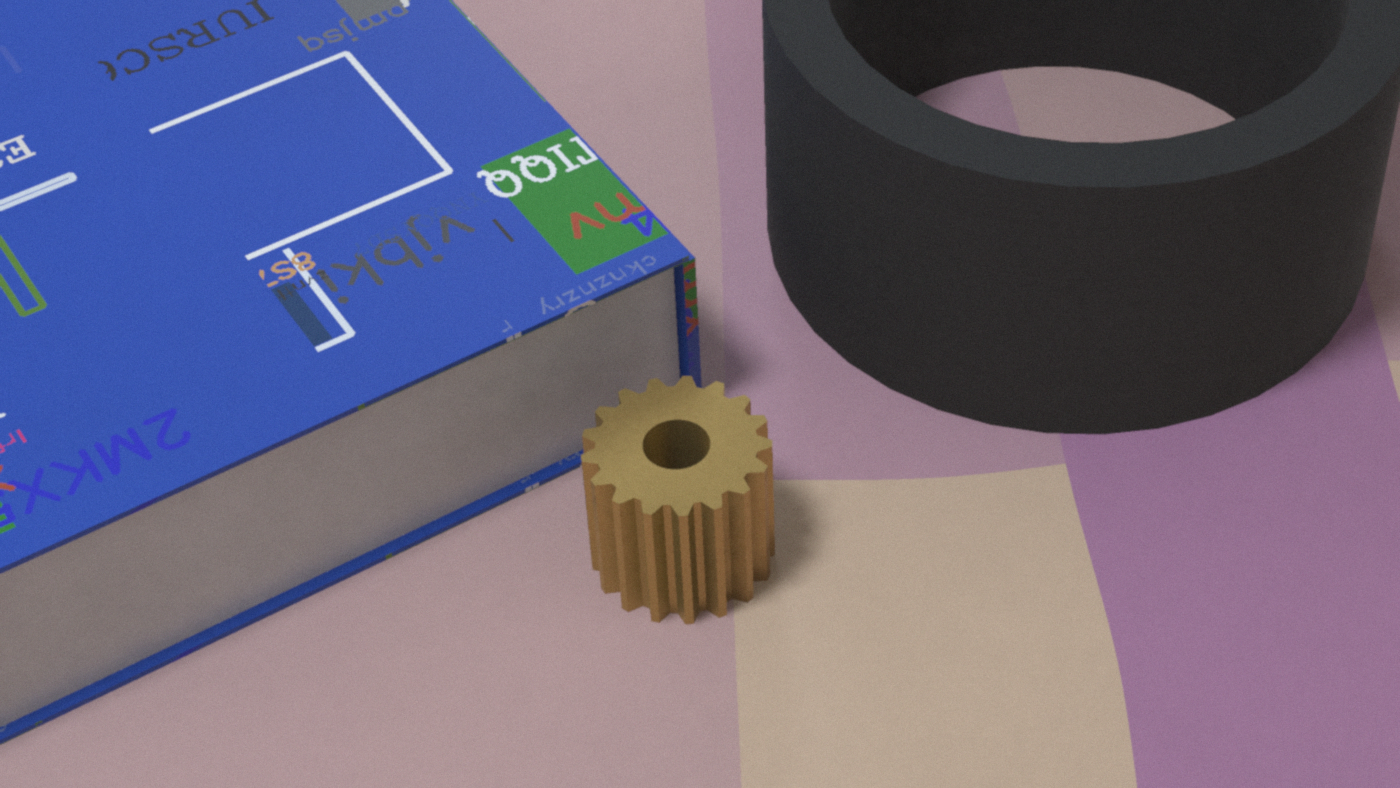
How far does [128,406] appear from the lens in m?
0.353

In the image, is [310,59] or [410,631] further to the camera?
[310,59]

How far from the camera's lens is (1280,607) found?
0.362m

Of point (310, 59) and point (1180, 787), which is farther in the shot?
point (310, 59)

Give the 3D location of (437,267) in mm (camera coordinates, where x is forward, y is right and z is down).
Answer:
(369, -37, -18)

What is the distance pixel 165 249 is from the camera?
1.227ft

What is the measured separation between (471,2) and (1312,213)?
0.163m

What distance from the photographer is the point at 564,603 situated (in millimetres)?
367

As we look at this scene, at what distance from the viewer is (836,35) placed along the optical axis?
376mm

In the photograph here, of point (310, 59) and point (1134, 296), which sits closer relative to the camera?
point (1134, 296)

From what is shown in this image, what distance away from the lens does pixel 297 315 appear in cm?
36.4

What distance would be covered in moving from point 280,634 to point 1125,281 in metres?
0.126

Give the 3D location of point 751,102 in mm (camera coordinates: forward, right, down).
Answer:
(441, 9, -49)

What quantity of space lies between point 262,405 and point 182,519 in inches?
0.72

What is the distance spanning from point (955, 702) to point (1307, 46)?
124 mm

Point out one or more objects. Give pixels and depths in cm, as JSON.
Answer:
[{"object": "gear", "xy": [679, 499], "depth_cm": 35.0}]

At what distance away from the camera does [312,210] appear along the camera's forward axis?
379mm

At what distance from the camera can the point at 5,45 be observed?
408 millimetres
